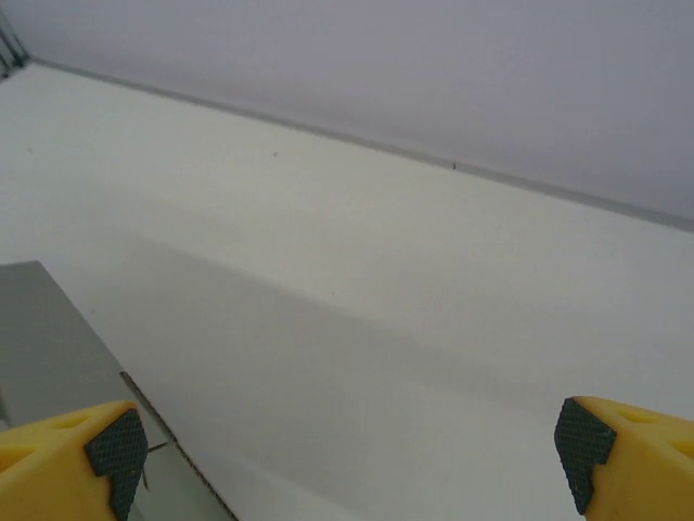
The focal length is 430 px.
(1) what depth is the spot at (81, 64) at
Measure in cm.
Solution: Maybe 59.9 centimeters.
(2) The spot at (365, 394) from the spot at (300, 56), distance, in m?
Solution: Roughly 0.361 meters.
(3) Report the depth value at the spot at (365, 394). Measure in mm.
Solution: The depth is 325 millimeters.
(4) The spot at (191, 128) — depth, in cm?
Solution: 52.3 centimeters from the camera.
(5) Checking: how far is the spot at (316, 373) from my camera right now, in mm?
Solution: 335 millimeters.
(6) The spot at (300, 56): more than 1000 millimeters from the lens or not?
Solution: Nope.
